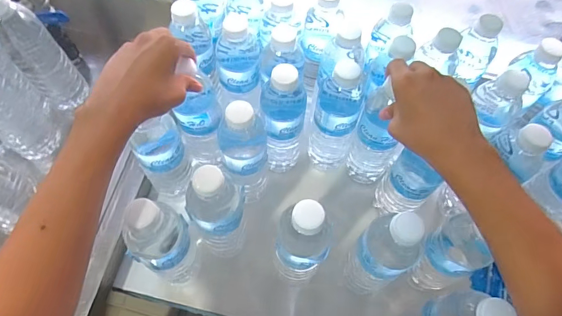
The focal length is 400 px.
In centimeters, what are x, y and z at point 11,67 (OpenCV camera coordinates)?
(-35.8, -12.0, 51.9)

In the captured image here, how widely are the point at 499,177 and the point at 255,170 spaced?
0.275 metres

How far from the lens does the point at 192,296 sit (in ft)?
1.785

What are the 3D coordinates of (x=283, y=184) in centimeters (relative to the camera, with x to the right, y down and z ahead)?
(0.4, 4.1, 61.8)

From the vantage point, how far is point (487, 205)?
1.093 ft

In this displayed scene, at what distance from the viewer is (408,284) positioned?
0.559 meters

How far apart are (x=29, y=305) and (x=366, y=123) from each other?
0.402m

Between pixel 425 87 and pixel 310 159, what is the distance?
0.902 ft

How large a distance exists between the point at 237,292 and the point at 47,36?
0.425m

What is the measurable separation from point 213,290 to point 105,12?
529 millimetres

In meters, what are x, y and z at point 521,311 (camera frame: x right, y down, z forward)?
(0.189, 0.120, 0.316)

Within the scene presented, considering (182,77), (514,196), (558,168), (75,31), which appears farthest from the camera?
(75,31)

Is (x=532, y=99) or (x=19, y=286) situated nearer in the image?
(x=19, y=286)

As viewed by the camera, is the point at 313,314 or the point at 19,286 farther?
the point at 313,314

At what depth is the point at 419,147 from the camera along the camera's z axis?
38.2 centimetres

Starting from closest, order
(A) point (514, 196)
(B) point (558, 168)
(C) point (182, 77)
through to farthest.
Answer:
(A) point (514, 196) → (C) point (182, 77) → (B) point (558, 168)

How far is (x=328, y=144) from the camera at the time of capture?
0.629 m

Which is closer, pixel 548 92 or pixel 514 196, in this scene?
pixel 514 196

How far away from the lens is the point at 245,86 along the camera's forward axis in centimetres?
55.8

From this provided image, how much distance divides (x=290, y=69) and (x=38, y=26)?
1.068 feet

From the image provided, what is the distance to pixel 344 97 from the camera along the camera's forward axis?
502 mm

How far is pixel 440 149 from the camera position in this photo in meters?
0.366

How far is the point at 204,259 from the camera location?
21.95 inches
